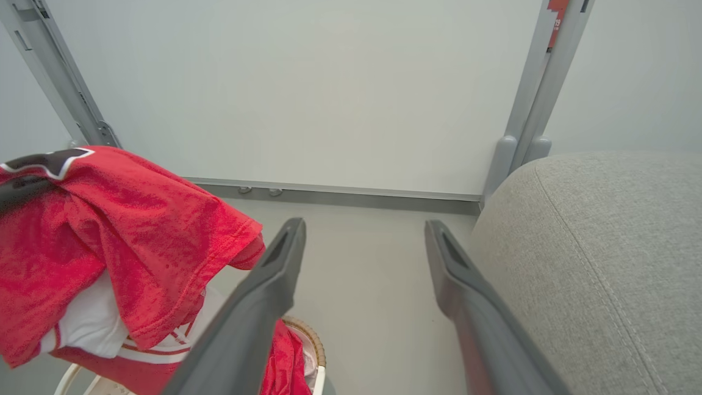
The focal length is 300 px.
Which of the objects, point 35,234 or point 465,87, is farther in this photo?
point 465,87

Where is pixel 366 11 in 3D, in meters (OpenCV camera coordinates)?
(0.028, -0.326, 0.528)

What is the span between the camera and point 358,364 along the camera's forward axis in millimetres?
492

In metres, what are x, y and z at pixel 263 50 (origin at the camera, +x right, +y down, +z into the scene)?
(-0.172, -0.287, 0.590)

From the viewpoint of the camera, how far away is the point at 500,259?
344 millimetres

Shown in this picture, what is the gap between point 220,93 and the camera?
0.654 m

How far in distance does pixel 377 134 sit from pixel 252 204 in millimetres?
410

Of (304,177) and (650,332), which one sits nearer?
(650,332)

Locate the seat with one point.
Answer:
(621, 259)

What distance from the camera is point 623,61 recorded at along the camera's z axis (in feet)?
1.681

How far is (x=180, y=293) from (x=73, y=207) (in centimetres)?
9.5

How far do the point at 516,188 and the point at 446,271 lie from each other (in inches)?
13.47

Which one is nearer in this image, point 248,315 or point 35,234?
point 248,315

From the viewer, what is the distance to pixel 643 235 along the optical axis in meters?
0.243

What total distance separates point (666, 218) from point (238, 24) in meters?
0.677

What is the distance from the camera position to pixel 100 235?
0.203 meters

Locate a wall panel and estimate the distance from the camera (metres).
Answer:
(305,75), 0.608 metres

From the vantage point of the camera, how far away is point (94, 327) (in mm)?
219

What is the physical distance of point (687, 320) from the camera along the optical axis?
18.5 cm

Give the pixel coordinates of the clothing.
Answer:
(116,228)
